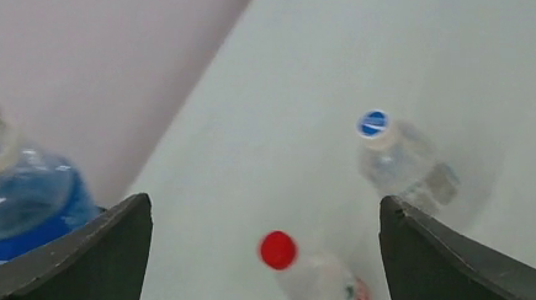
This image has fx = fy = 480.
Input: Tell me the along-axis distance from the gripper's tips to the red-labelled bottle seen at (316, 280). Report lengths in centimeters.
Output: 10.2 centimeters
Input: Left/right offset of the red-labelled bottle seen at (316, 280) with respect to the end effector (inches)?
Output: right: 1.8 inches
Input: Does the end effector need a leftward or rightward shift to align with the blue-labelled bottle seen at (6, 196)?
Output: left
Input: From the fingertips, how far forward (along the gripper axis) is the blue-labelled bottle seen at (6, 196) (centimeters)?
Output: 2.4 centimeters
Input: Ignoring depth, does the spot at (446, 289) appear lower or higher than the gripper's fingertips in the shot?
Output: lower
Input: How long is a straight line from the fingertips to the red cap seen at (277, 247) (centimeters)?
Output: 26.8 centimeters
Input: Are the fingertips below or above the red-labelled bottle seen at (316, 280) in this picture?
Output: above
